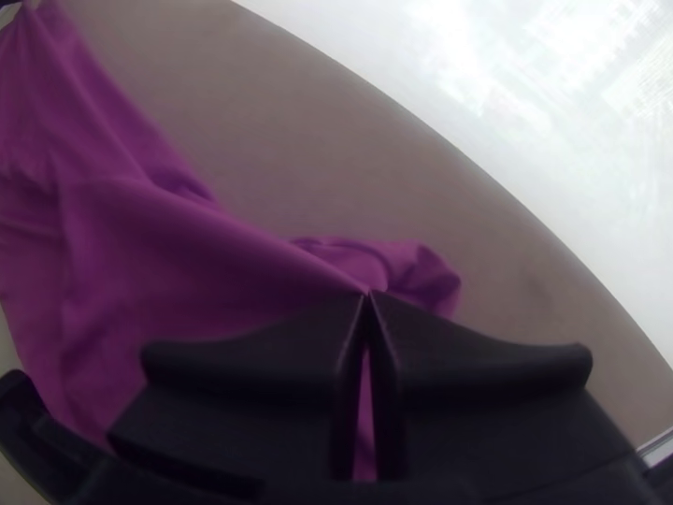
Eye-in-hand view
In camera coordinates, the spot at x=132, y=95 has a depth of 17.0 cm.
The estimated distance from the spot at x=541, y=303 to the spot at x=110, y=243 is 24.2 cm.
From the spot at x=576, y=204 to the spot at x=605, y=382 it is 13.3 cm.
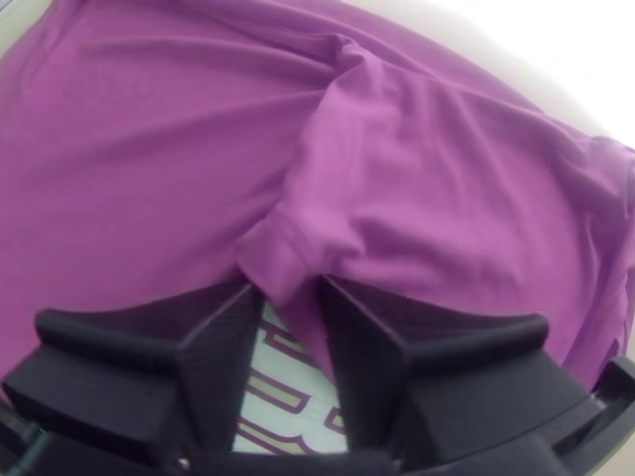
In camera coordinates, the t-shirt at pixel x=312, y=229 has a depth of 10.7 cm.
The estimated distance from the spot at x=358, y=48 to the t-shirt at pixel x=312, y=229 is 10.2 cm.
From the spot at x=71, y=148 to the spot at x=448, y=110 it is 21.0 cm.
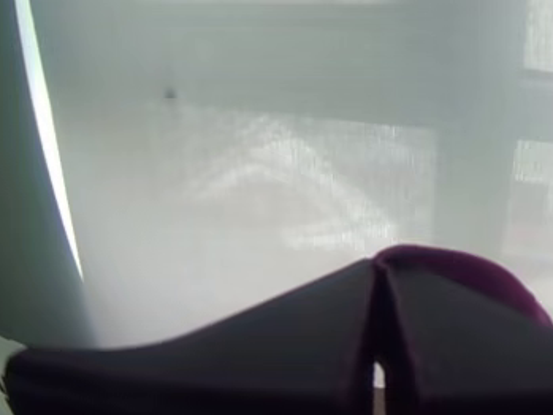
In camera coordinates, the spot at x=333, y=175 has a depth of 57.2 cm.
The estimated distance from the spot at x=465, y=100 to the spot at x=86, y=325 is 74.9 cm.
From the spot at x=95, y=200 to the spot at x=537, y=192 it is 56.6 cm.
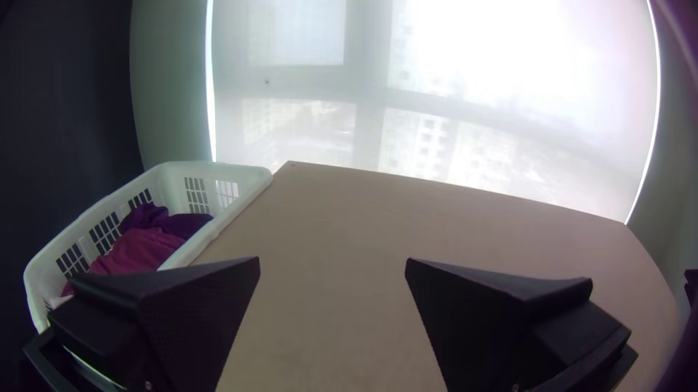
In camera coordinates, the maroon cloth at pixel x=138, y=250 has a depth of 30.8 cm.
The estimated distance from the spot at x=417, y=50 to the maroon cloth at pixel x=138, y=250 is 80.0 cm.
From the spot at x=150, y=152 to the spot at x=194, y=275 it is 131.8 cm.
